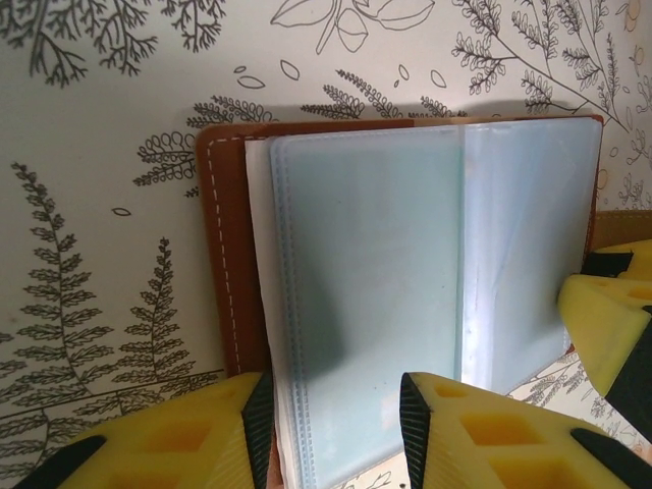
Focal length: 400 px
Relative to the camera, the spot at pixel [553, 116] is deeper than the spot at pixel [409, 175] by 4 cm.
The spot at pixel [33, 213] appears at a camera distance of 7 cm.
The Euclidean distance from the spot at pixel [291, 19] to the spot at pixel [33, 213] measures 7 cm.
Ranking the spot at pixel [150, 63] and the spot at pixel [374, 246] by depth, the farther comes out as the spot at pixel [374, 246].
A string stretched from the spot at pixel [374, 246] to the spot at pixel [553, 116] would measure 10 cm.
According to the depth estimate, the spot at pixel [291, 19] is 9 cm from the camera.
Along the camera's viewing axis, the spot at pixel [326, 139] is 9 cm out.
